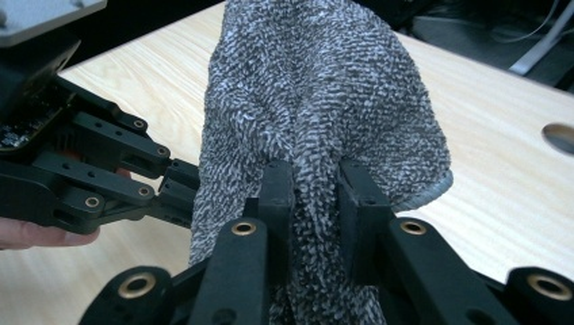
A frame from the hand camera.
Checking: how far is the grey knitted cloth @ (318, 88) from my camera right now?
~10.1 cm
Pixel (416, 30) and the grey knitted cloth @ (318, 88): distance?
~190.3 cm
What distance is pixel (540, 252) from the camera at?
~23.7 cm
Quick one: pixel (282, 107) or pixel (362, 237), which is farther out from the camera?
pixel (282, 107)
